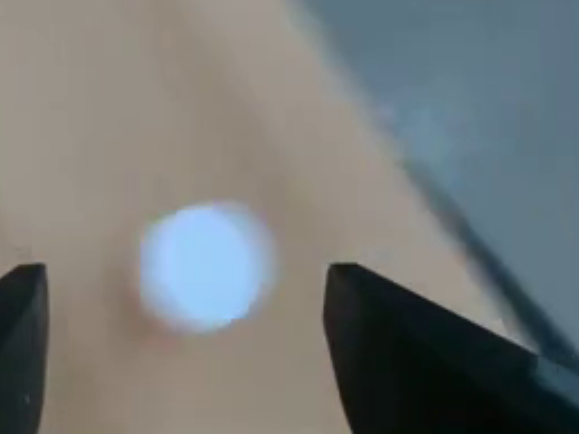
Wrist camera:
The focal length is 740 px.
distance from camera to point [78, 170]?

Approximately 214 millimetres

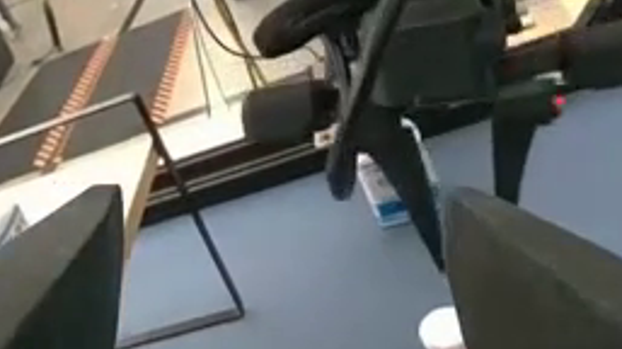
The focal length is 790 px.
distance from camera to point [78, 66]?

Approximately 3978 millimetres

